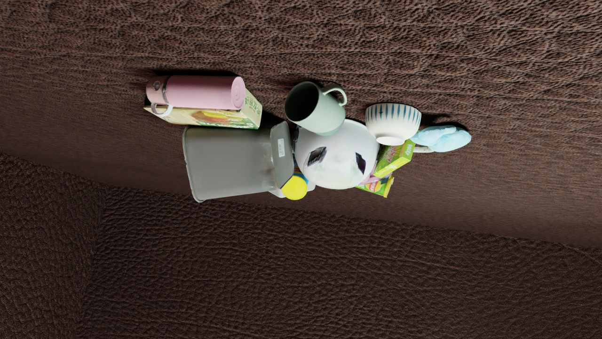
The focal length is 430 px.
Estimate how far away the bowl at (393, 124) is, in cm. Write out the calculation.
Edge pixels: (365, 123), (420, 123)
True size across the line of sight ≈ 11.6 cm
Size in the image = 420 − 365 = 55 px
Distance from the camera = focal length × true size / size in the image = 430 × 11.6 / 55 = 90.7 cm
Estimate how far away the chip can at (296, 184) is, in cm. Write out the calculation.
Edge pixels: (304, 175), (286, 198)
True size across the line of sight ≈ 8.1 cm
Size in the image = √((304 − 286)² + (198 − 175)²) = 29 px
Distance from the camera = focal length × true size / size in the image = 430 × 8.1 / 29 = 120.1 cm
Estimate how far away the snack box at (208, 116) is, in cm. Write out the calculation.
Edge pixels: (154, 114), (260, 121)
True size across the line of sight ≈ 23.8 cm
Size in the image = √((260 − 154)² + (121 − 114)²) = 106 px
Distance from the camera = focal length × true size / size in the image = 430 × 23.8 / 106 = 96.5 cm
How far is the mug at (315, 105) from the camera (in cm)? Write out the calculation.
Edge pixels: (284, 103), (346, 103)
True size across the line of sight ≈ 12.2 cm
Size in the image = 346 − 284 = 62 px
Distance from the camera = focal length × true size / size in the image = 430 × 12.2 / 62 = 84.6 cm
